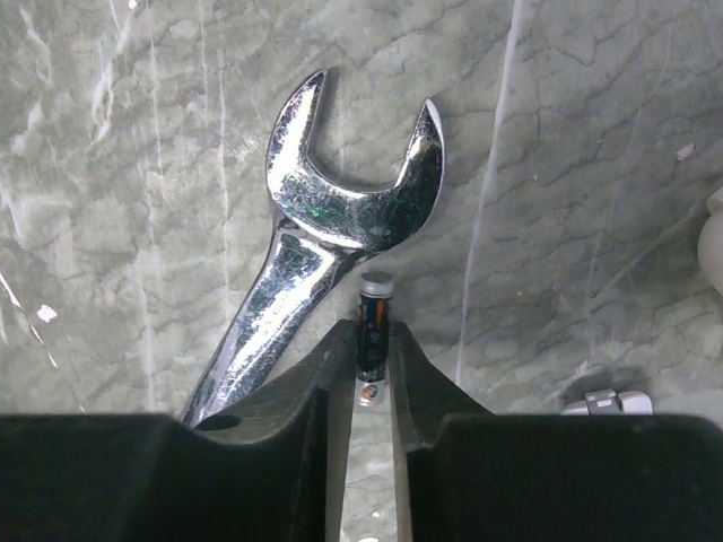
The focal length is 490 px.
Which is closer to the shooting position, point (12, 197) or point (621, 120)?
point (621, 120)

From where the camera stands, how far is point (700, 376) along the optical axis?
0.464ft

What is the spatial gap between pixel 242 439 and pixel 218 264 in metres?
0.097

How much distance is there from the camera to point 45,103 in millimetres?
144

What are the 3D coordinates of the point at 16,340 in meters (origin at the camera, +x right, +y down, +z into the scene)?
(-0.121, 0.024, 0.178)

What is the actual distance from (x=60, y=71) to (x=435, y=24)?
10.4 centimetres

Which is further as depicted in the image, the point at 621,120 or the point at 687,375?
the point at 687,375

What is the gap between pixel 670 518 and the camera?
0.092 ft

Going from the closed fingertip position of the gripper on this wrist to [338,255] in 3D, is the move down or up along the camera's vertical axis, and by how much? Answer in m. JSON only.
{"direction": "up", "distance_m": 0.022}

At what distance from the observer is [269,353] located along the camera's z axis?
155mm

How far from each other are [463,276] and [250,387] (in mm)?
77

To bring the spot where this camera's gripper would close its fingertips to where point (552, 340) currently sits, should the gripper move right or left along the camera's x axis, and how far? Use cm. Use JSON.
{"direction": "right", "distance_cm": 5.5}

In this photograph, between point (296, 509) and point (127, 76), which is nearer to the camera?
point (296, 509)

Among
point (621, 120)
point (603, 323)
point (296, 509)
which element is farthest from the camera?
point (603, 323)

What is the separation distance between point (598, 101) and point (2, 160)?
17.2 cm

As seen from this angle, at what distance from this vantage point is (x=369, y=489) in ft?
0.583

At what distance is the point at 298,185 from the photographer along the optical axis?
135 millimetres

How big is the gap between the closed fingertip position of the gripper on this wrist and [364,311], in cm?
0.8

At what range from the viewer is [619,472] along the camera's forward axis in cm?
3.0

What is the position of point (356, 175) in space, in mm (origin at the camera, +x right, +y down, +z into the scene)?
(-1, -26, 134)

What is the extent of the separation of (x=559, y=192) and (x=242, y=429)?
10.2 cm

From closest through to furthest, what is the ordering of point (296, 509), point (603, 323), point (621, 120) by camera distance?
1. point (296, 509)
2. point (621, 120)
3. point (603, 323)

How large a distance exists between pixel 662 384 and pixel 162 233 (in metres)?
0.160

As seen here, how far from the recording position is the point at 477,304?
0.145 metres

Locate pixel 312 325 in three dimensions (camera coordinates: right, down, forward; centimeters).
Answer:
(-1.5, 1.7, 15.4)

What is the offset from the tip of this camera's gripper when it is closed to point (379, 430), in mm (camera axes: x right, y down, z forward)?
(4, 37, 18)

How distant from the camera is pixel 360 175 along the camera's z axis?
134 mm
